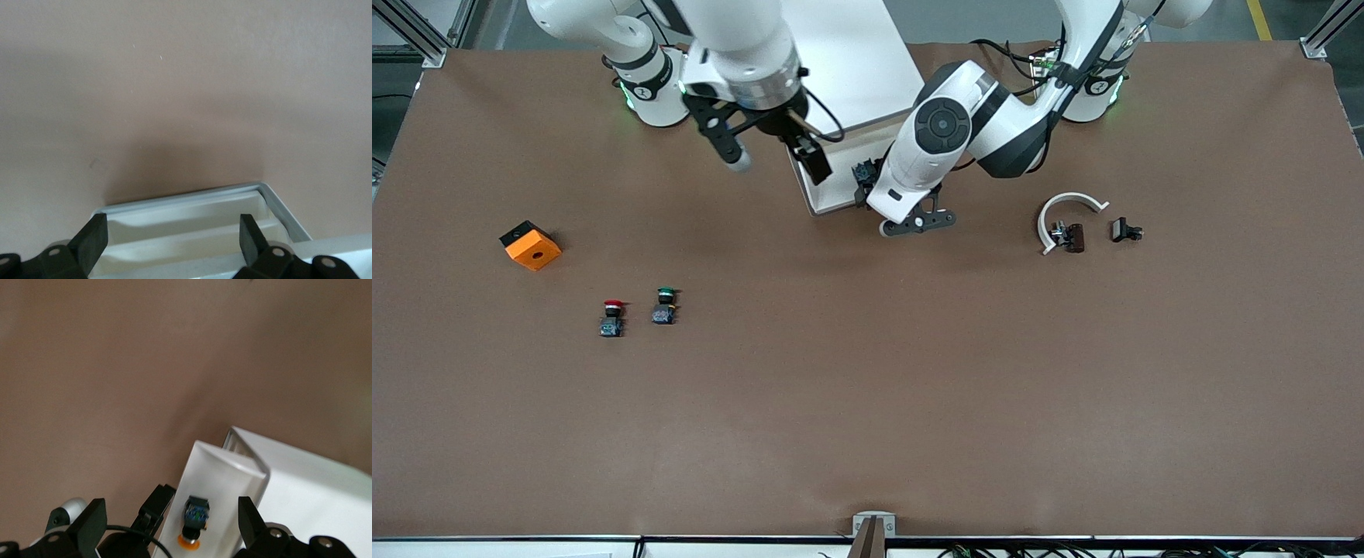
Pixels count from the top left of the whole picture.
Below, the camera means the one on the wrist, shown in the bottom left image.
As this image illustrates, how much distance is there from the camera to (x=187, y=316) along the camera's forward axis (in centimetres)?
51.7

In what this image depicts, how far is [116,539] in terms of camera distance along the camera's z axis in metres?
0.329

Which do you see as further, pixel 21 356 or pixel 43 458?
pixel 43 458

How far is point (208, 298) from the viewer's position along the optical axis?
508 millimetres

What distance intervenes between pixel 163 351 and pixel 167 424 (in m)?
0.179

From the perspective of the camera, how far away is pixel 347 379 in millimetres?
552

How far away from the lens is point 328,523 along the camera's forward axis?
12.33 inches

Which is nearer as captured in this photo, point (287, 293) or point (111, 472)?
point (287, 293)

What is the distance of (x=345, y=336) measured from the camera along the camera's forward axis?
529 millimetres

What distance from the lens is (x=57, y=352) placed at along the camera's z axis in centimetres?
53.2

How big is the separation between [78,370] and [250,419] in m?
0.441

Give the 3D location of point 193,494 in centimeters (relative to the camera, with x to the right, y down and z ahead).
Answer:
(1.0, 12.4, 36.8)

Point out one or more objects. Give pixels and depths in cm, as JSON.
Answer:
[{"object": "yellow button", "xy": [194, 520], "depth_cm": 35.9}]

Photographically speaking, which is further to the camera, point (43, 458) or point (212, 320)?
point (43, 458)

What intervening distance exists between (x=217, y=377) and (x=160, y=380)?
13.9cm

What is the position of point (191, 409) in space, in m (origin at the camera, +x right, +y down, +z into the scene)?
(0.010, -0.025, 0.565)

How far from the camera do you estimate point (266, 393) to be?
558 millimetres

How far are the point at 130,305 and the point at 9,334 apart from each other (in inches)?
11.60
